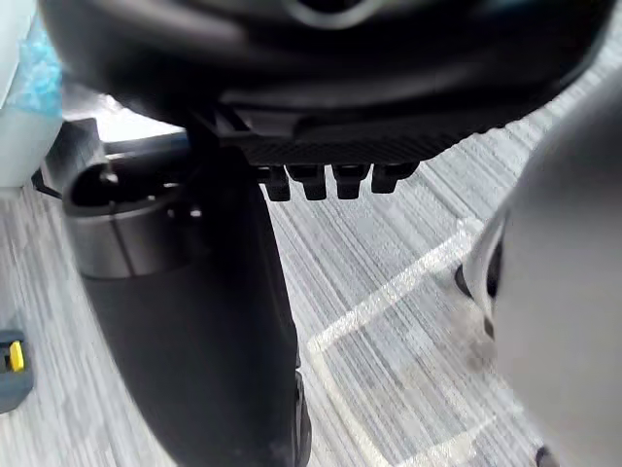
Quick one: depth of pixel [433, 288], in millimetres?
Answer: 533 millimetres
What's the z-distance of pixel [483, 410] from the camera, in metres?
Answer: 0.479 metres
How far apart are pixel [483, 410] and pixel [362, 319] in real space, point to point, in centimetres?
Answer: 24.3 centimetres
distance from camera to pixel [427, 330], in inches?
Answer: 20.8 inches
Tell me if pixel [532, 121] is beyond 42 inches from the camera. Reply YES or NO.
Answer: NO
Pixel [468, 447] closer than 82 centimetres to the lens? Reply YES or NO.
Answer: YES
